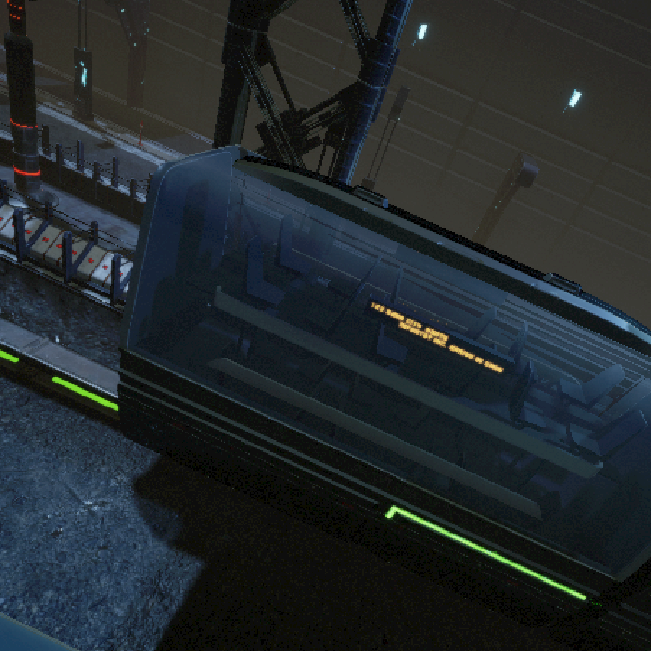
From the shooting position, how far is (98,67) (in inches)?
956

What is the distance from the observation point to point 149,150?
1984 centimetres

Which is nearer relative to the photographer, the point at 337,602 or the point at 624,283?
the point at 337,602

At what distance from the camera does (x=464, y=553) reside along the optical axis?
6780mm

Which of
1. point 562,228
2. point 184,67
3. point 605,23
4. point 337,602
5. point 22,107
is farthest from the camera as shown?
point 184,67

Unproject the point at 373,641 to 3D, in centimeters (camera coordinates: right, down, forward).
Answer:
(83, 546, 746)

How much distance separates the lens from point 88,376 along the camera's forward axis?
953 cm

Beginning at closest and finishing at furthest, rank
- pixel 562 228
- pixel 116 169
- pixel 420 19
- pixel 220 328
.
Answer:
pixel 220 328, pixel 116 169, pixel 420 19, pixel 562 228

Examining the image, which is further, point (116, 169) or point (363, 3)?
point (363, 3)

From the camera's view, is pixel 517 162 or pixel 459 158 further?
pixel 459 158

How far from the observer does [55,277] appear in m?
11.2

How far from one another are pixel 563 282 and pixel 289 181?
377 cm

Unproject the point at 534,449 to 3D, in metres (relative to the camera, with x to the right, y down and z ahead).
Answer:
(2.78, 1.66, 5.87)

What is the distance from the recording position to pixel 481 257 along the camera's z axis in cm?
592

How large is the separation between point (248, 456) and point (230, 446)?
0.34 metres

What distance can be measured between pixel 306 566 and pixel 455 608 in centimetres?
304

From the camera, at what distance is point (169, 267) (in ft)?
23.3

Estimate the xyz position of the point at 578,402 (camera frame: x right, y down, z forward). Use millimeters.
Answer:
(3964, 1215, 6968)

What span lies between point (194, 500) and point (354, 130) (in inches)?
301

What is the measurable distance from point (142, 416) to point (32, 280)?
228 inches

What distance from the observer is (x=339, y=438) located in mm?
7291

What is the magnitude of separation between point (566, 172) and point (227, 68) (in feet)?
52.5

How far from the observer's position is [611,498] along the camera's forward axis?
273 inches
